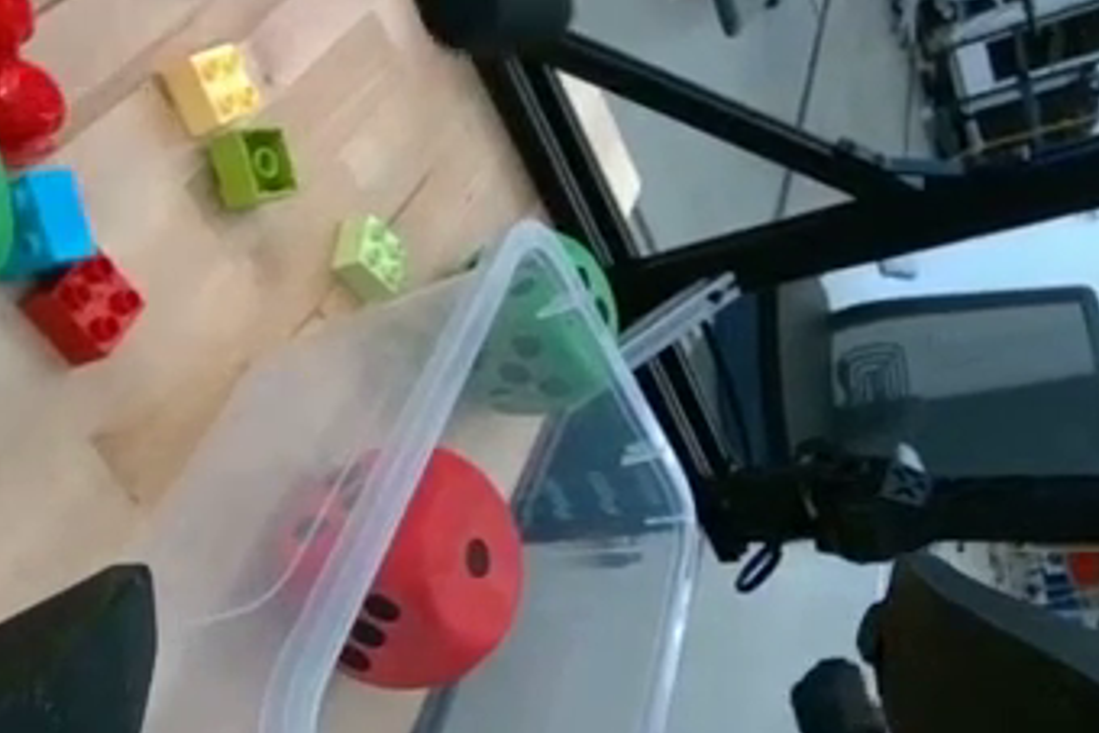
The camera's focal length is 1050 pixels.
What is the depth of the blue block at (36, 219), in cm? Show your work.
True size ≈ 3.4 cm
Edges: (23, 175), (51, 271)
Size in pixels = √((51 − 23)² + (271 − 175)²) = 100 px
Depth = focal length × true size ÷ size in pixels = 1050 × 3.4 ÷ 100 = 35.7 cm
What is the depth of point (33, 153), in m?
0.379
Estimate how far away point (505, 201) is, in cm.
70.5
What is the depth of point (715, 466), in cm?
90.2
